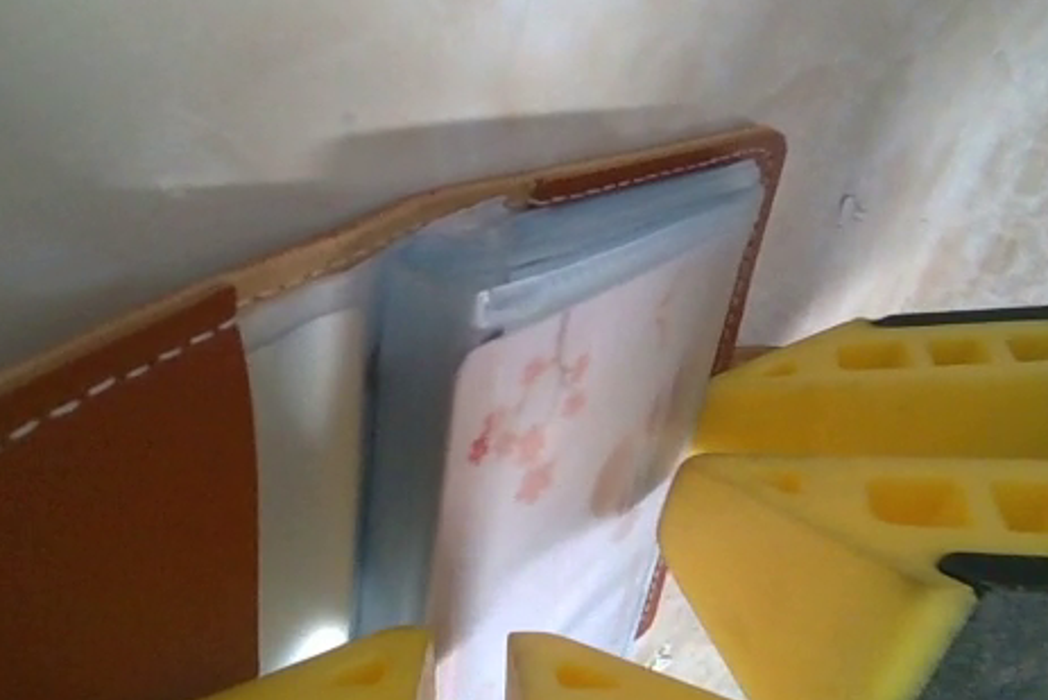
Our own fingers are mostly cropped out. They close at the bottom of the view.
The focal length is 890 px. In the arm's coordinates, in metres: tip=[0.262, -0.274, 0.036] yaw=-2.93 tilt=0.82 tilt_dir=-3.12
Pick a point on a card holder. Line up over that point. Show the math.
Card holder: at (19, 572)
Spot straight below the gripper: (395, 609)
Gap right in the picture ≈ -0.034 m
Gap up in the picture ≈ 0.034 m
Picture right, in the arm's axes = (cos(yaw), sin(yaw)) = (cos(-2.93), sin(-2.93)) = (-0.978, -0.210)
Picture up, in the arm's axes = (-sin(yaw), cos(yaw)) = (0.210, -0.978)
Move = gap right × picture right + gap up × picture up = -0.034 × (-0.978, -0.210) + 0.034 × (0.210, -0.978) = (0.040, -0.026) m
New position = tip + move = (0.262, -0.274) + (0.040, -0.026) = (0.302, -0.300) m
Length of the move = √(0.040² + (-0.026)²) = 0.048 m
Lined up before the move (within 0.02 m)? 0.048 ≥ 0.02, so no
